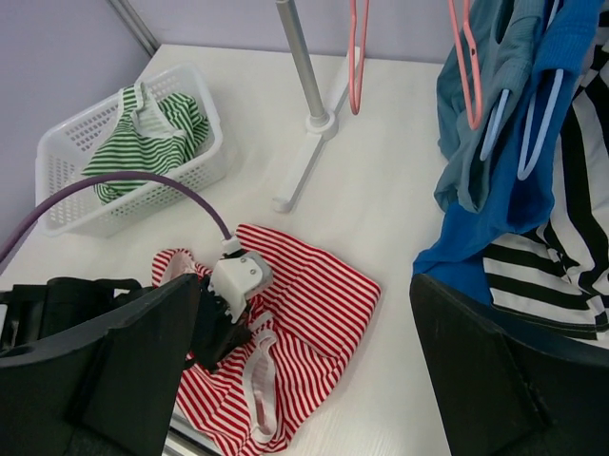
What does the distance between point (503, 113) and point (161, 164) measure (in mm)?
564

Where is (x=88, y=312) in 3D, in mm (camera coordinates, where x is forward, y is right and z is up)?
(332, -198, -72)

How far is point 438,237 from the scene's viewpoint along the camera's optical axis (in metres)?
0.544

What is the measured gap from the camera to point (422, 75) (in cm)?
68.2

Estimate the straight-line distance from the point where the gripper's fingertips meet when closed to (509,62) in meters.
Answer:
0.204

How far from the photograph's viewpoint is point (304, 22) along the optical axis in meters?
0.719

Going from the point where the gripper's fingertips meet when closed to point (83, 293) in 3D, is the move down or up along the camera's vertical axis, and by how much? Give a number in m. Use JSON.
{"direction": "down", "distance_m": 0.036}

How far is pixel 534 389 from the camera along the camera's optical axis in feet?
0.225

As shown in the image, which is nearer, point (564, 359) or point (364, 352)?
point (564, 359)

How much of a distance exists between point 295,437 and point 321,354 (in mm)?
109

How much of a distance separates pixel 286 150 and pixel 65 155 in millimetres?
450

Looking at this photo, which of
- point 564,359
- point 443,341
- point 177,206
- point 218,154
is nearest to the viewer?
point 564,359

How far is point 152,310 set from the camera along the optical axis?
4.07 inches

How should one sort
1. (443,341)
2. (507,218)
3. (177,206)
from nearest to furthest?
(443,341) < (507,218) < (177,206)

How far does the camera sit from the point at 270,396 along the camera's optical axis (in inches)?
18.45

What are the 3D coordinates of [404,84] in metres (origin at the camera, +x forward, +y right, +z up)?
(0.683, 0.178, 0.273)

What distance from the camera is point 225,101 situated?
2.583 feet

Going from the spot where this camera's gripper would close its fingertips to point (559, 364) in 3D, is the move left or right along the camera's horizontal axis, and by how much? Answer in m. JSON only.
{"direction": "right", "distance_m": 0.044}

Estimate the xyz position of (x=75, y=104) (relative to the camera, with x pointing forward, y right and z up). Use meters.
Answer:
(0.831, -0.525, 0.287)

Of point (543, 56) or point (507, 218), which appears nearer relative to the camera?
point (543, 56)

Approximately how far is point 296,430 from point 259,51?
0.755 meters

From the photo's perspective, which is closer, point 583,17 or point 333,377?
point 583,17

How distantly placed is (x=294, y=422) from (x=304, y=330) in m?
0.116

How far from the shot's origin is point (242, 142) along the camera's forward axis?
723mm

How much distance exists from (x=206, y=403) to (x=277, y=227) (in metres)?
0.281

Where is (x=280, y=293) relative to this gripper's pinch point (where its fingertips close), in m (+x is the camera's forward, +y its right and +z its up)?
(0.403, -0.040, -0.071)

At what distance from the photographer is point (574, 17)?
0.678 feet
